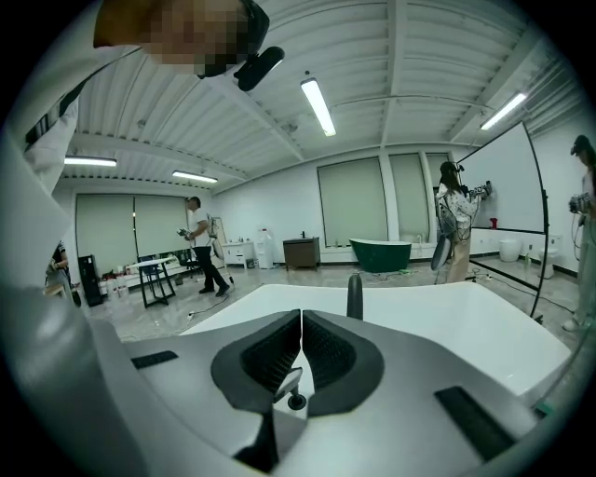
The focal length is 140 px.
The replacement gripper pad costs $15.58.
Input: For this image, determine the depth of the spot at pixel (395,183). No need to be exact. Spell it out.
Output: four hundred five centimetres
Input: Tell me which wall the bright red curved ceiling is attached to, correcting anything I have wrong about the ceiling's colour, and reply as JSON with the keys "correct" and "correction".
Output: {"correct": false, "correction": "The ceiling is not bright red; it is white or pale grey, with ridged panels and beams, and it spans the whole room."}
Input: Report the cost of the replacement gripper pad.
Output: The replacement gripper pad costs $15.58.
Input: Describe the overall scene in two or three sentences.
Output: A wide fisheye view shows a bright indoor room with a ridged pale ceiling, long tube lights and several covered windows. Grey gripper jaws fill the foreground in front of a large white basin or tub, while several people stand around the room, some of them holding equipment. Tables, a cabinet and other furnishings are along the far side.
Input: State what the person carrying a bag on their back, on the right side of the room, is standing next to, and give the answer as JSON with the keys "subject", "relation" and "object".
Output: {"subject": "person carrying a bag", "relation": "next to", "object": "large white panel or screen with a dark frame"}
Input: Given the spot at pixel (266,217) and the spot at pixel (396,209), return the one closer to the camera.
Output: the spot at pixel (396,209)
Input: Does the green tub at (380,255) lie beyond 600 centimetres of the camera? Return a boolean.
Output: false
